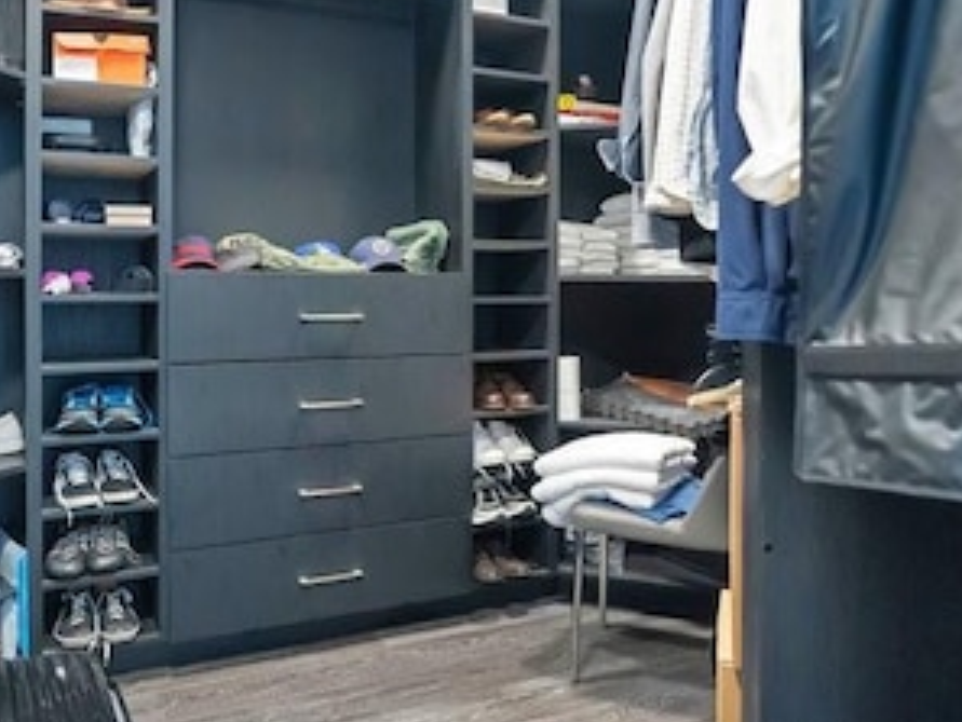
Give the true size of the folded white towel located at 617,451 along its longest axis. I need it in centimeters.

36 cm

Which one is less deep in the scene, the closet drawer unit located at 315,490 or the cardboard box located at 730,713?

the cardboard box

What is the distance between the camera and the folded white towel located at 617,451? I need it in centimeters.

217 cm

